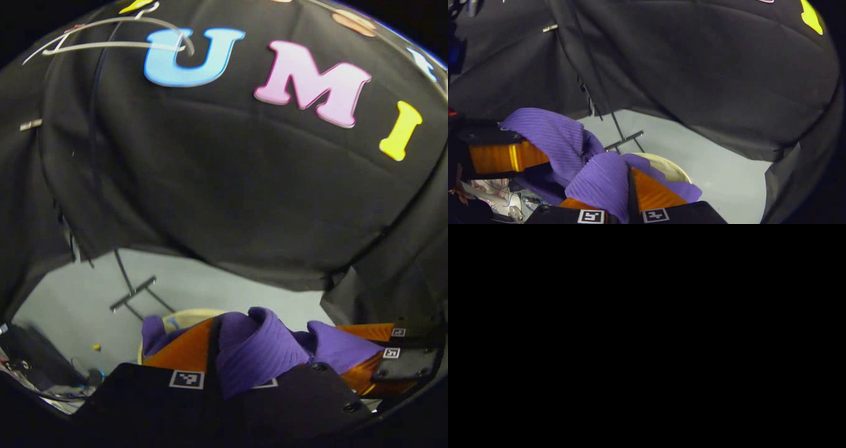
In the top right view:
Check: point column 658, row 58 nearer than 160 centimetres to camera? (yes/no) yes
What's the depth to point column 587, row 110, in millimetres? 1336
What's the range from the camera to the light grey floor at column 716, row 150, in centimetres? 81.0
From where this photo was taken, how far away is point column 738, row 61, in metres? 0.516
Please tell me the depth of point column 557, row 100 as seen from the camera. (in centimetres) 112.5
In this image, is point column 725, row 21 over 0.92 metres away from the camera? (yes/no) no
